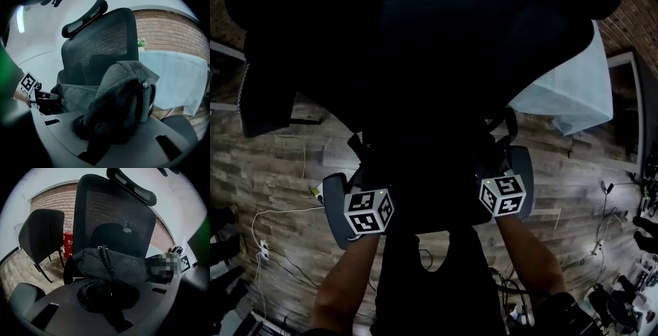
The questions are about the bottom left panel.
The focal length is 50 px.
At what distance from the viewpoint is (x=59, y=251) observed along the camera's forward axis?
0.487 metres

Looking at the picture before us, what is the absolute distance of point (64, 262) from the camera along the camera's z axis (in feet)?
2.398

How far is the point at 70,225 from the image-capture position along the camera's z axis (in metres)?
0.687

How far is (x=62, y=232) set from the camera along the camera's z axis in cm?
39.4

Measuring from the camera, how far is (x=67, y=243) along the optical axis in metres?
0.650

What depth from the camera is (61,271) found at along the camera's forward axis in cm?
57.8

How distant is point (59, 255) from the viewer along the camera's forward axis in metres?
0.518

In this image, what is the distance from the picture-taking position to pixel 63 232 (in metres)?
0.723

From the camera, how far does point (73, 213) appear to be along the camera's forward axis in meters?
0.597
